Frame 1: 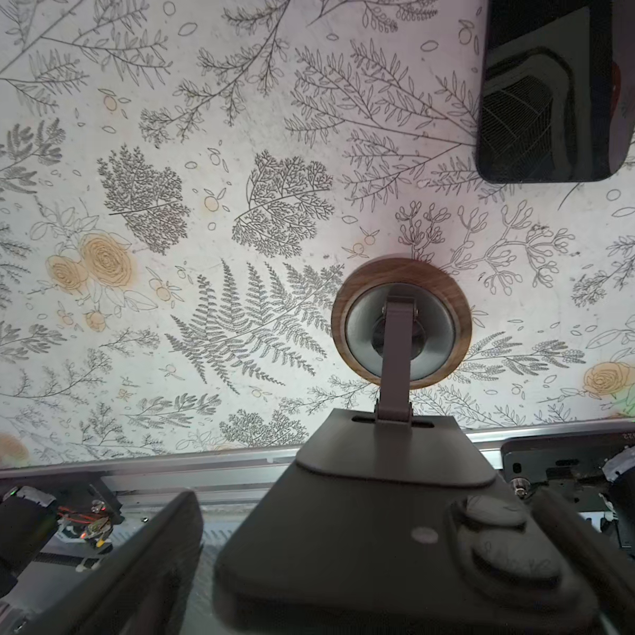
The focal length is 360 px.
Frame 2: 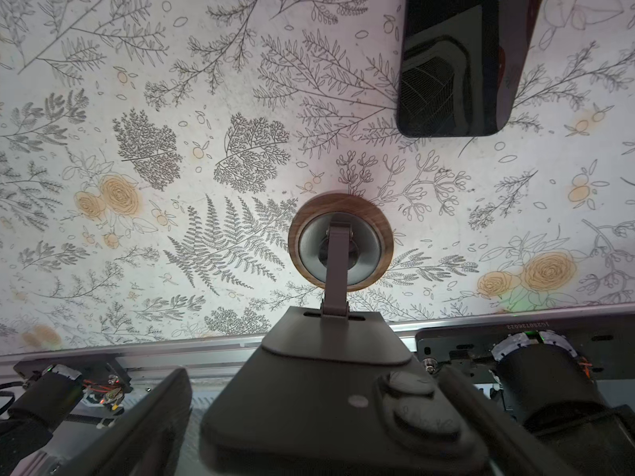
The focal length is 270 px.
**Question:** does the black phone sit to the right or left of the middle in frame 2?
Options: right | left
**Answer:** right

